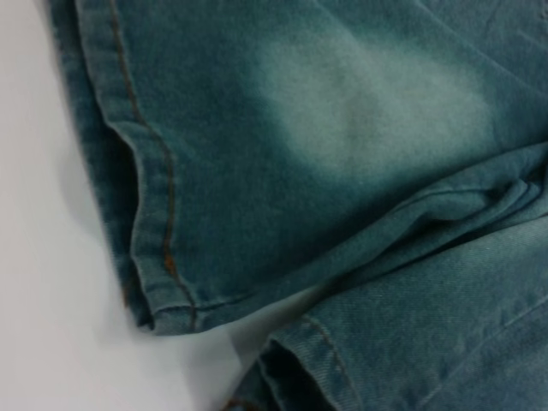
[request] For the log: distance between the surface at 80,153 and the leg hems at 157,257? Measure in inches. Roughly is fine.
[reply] 2 in
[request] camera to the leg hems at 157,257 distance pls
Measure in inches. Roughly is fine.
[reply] 8 in
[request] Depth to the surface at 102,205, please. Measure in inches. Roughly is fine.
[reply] 8 in
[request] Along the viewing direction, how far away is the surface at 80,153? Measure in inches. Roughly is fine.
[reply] 8 in
